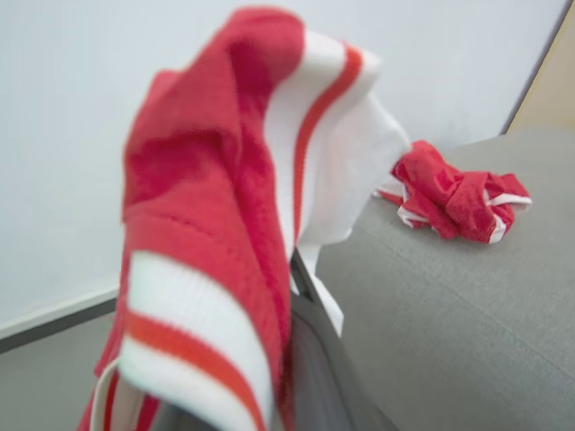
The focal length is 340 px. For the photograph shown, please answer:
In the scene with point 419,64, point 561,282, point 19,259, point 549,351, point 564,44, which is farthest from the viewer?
point 564,44

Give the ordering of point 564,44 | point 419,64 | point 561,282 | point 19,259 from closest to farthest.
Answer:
point 561,282 < point 19,259 < point 419,64 < point 564,44

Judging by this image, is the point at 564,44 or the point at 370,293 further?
the point at 564,44

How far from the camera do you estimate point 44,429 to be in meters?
0.460

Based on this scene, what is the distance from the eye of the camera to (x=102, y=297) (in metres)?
0.611

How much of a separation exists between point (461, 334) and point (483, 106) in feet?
3.873

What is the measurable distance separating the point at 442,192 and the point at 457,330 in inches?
6.51

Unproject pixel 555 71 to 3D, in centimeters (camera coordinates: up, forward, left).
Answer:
(54.7, 134.4, -101.0)

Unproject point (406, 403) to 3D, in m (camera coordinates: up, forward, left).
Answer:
(-0.253, 0.455, -0.159)

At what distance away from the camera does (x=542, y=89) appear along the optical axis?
139.0cm

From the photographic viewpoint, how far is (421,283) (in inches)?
17.16

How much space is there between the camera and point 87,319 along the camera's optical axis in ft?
2.039

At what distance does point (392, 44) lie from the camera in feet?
2.625

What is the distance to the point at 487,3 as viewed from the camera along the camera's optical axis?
958 mm

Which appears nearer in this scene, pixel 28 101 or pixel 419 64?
pixel 28 101

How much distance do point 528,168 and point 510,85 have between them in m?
0.921

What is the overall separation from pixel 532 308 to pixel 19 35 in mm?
665

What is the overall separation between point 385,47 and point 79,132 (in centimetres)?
66.4

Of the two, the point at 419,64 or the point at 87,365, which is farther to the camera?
the point at 419,64

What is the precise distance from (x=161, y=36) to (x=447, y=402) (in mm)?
610

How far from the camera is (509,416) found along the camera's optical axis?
36.4 cm

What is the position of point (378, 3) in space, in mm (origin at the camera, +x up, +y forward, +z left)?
(429, 703, -182)

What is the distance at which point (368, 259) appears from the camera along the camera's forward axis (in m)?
0.476
